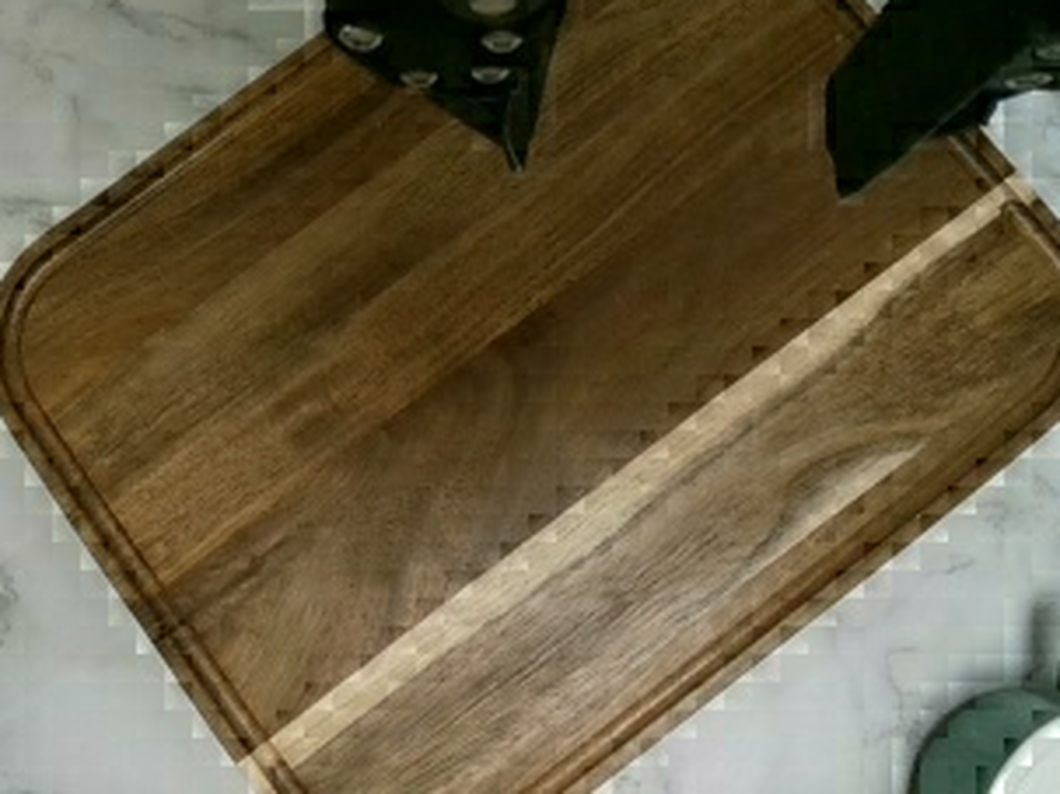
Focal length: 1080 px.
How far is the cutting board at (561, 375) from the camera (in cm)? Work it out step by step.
Actual size ≈ 31.7 cm
Opposite edges: (316, 43), (765, 651)
Apparent size = sqrt((765 - 316)^2 + (651 - 43)^2) = 756 px
Depth = focal length * actual size / apparent size = 1080 * 31.7 / 756 = 45.3 cm
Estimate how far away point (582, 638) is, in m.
0.42
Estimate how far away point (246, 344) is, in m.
0.45
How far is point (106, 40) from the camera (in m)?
0.48
